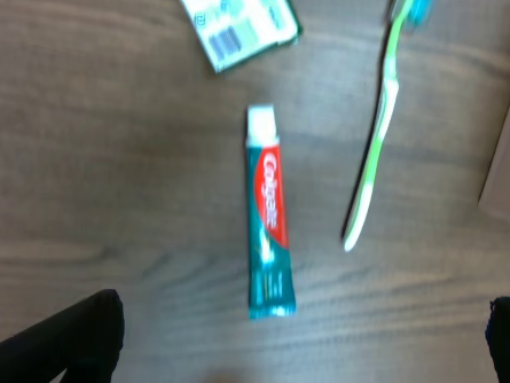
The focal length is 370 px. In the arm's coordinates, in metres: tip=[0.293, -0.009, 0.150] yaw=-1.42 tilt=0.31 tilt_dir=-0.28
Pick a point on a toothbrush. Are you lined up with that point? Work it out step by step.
Toothbrush: pixel (413, 2)
Where the gripper would land: (277, 191)
Error right in the image ≈ 0.084 m
Error up in the image ≈ 0.117 m
Image right, in the arm's axes = (cos(yaw), sin(yaw)) = (cos(-1.42), sin(-1.42)) = (0.150, -0.989)
Image up, in the arm's axes = (-sin(yaw), cos(yaw)) = (0.989, 0.150)
Move = error right · image right + error up · image up = 0.084 · (0.150, -0.989) + 0.117 · (0.989, 0.150) = (0.128, -0.066) m
New position = tip + move = (0.293, -0.009) + (0.128, -0.066) = (0.421, -0.075) m
Distance to move = √(0.128² + (-0.066)²) = 0.144 m
Lined up (within 0.02 m)? 0.144 ≥ 0.02, so no
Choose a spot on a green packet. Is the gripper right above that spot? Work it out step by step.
Green packet: pixel (236, 4)
Where the gripper would land: (277, 191)
Error right in the image ≈ -0.022 m
Error up in the image ≈ 0.108 m
Image right, in the arm's axes = (cos(yaw), sin(yaw)) = (cos(-1.42), sin(-1.42)) = (0.150, -0.989)
Image up, in the arm's axes = (-sin(yaw), cos(yaw)) = (0.989, 0.150)
Move = error right · image right + error up · image up = -0.022 · (0.150, -0.989) + 0.108 · (0.989, 0.150) = (0.104, 0.038) m
New position = tip + move = (0.293, -0.009) + (0.104, 0.038) = (0.397, 0.029) m
Distance to move = √(0.104² + 0.038²) = 0.111 m
Lined up (within 0.02 m)? 0.111 ≥ 0.02, so no
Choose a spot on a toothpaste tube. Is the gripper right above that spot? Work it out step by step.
Toothpaste tube: pixel (273, 302)
Where the gripper would land: (277, 191)
Error right in the image ≈ -0.003 m
Error up in the image ≈ -0.078 m
Image right, in the arm's axes = (cos(yaw), sin(yaw)) = (cos(-1.42), sin(-1.42)) = (0.150, -0.989)
Image up, in the arm's axes = (-sin(yaw), cos(yaw)) = (0.989, 0.150)
Move = error right · image right + error up · image up = -0.003 · (0.150, -0.989) + (-0.078) · (0.989, 0.150) = (-0.078, -0.009) m
New position = tip + move = (0.293, -0.009) + (-0.078, -0.009) = (0.215, -0.018) m
Distance to move = √((-0.078)² + (-0.009)²) = 0.079 m
Lined up (within 0.02 m)? 0.079 ≥ 0.02, so no
